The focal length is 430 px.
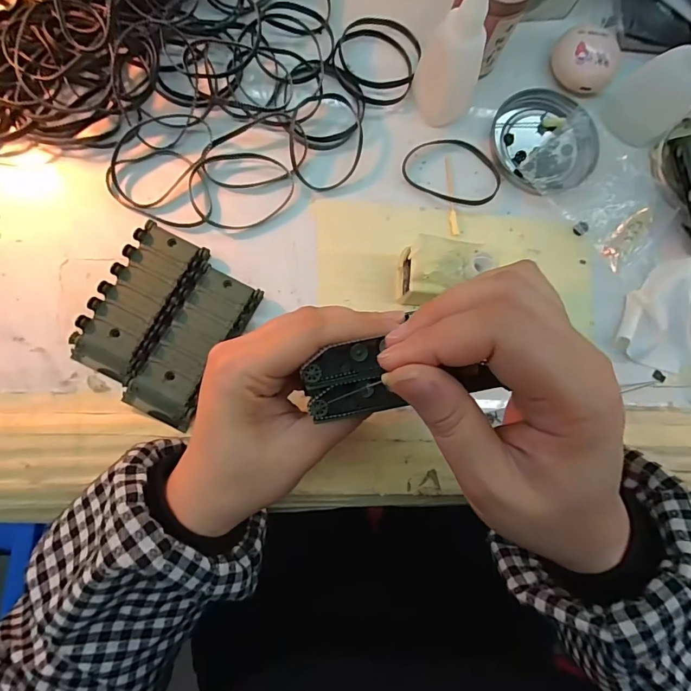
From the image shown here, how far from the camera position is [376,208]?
0.992 ft

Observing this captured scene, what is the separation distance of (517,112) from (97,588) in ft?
1.29

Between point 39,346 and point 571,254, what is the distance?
1.188 feet

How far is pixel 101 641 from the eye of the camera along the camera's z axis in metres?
0.21

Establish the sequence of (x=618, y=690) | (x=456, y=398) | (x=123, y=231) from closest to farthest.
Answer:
(x=456, y=398)
(x=618, y=690)
(x=123, y=231)

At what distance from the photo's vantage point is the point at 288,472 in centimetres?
20.0

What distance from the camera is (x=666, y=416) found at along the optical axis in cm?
29.6

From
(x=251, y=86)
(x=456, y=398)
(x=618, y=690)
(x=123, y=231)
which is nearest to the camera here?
(x=456, y=398)

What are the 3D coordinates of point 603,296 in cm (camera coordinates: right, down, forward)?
(18.2, -3.4, 30.4)

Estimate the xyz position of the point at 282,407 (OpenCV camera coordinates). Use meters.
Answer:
(-0.029, 0.029, 0.201)

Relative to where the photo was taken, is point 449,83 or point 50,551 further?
point 449,83

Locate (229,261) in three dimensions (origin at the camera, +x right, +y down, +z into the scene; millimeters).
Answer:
(-77, -56, 287)

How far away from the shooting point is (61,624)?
0.20 m

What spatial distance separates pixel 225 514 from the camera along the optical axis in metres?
0.20

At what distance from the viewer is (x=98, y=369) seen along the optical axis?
0.871 ft

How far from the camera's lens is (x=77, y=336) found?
0.848 ft

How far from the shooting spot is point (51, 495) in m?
0.26

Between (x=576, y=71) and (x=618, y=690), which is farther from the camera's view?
(x=576, y=71)

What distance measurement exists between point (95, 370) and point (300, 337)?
0.16 meters

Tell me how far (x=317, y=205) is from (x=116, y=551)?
231 millimetres

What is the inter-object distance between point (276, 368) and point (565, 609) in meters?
0.16

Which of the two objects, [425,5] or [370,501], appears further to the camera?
[425,5]

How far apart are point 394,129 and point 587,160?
0.14 m
